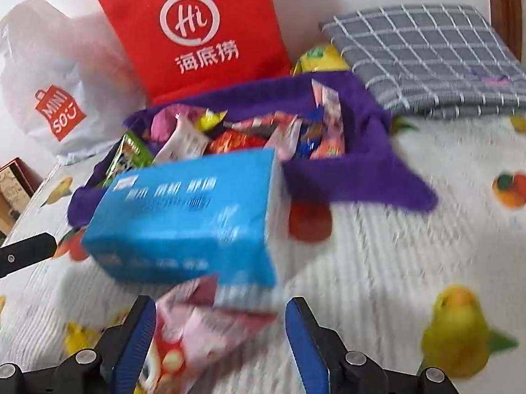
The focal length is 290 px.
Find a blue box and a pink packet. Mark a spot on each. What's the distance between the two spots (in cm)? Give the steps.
Blue box: pixel (173, 223), depth ~ 18.3 cm
Pink packet: pixel (193, 333), depth ~ 13.8 cm
Difference across the image ~ 6.0 cm
Depth difference = 18.3 - 13.8 = 4.5 cm
Distance = sqrt(difference across the image**2 + depth difference**2) = sqrt(6.0**2 + 4.5**2) = 7.5 cm
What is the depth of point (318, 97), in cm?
27.1
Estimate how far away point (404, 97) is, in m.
0.241
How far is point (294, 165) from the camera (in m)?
0.218
